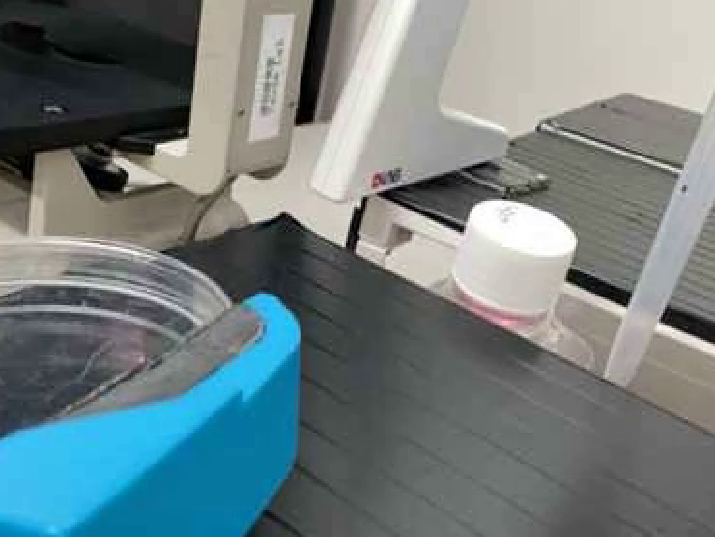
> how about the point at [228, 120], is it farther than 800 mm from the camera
No.
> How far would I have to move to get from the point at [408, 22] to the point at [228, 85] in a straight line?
Roughly 76 mm in a straight line.
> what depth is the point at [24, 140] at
About 325 mm from the camera.
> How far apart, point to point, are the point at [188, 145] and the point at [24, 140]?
It comes to 61 mm.
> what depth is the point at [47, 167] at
The point at [47, 167] sits about 343 mm away.
